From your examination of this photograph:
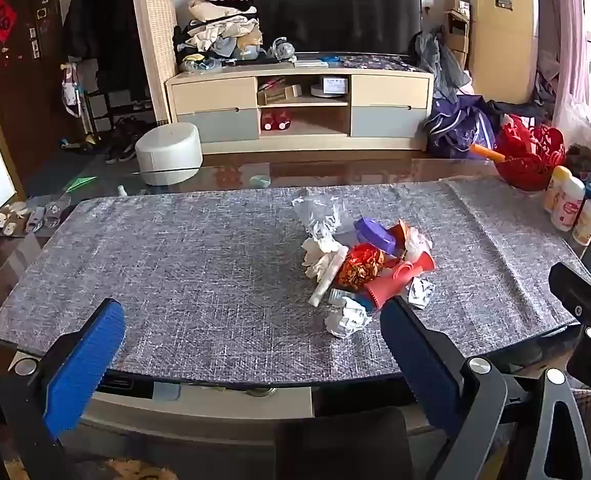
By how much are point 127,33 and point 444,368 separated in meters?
2.181

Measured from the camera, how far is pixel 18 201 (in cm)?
128.8

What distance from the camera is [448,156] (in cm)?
156.1

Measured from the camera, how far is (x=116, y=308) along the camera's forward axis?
0.099 meters

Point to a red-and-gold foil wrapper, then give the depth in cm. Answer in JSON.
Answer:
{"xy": [360, 267], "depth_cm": 38.6}

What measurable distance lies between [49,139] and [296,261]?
242.2 cm

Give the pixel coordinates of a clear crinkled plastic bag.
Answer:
[318,215]

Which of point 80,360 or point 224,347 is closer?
point 80,360

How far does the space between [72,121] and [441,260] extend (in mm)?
2503

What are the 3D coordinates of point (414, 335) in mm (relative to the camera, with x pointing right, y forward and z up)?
(37, 90, -30)

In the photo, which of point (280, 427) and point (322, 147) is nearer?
point (280, 427)

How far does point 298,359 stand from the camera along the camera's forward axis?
32.7 centimetres

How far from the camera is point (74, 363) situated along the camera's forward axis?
0.068 m

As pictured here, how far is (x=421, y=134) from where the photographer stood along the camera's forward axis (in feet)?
5.403

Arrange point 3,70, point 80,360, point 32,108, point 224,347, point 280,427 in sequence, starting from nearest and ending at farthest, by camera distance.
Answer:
point 80,360, point 224,347, point 280,427, point 3,70, point 32,108

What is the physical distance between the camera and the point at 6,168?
1183 millimetres

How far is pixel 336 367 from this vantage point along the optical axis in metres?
0.317

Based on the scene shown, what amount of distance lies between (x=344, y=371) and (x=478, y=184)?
52.8 cm

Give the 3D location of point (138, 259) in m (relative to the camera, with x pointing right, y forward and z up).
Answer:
(-0.242, 0.448, -0.034)
